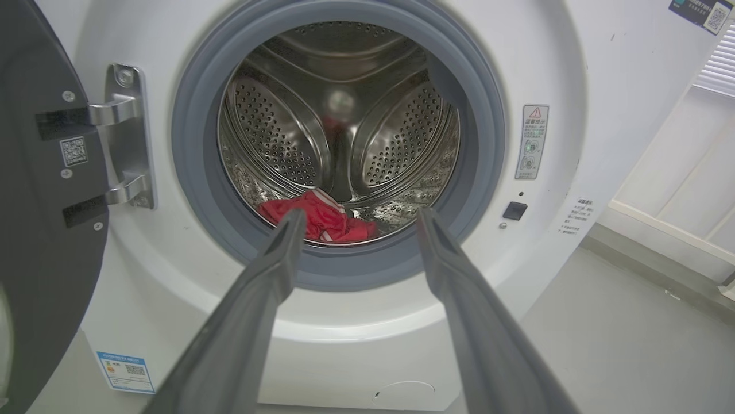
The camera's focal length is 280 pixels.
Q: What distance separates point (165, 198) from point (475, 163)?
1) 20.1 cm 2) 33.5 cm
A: 2
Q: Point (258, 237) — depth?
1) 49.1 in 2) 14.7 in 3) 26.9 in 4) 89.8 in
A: 2
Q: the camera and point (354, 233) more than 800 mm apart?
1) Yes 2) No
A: 2
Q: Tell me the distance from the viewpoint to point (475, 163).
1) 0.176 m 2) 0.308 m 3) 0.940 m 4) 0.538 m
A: 2
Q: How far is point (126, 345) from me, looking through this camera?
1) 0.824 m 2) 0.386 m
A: 2
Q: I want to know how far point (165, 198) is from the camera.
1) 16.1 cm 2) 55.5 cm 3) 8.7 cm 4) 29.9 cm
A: 4
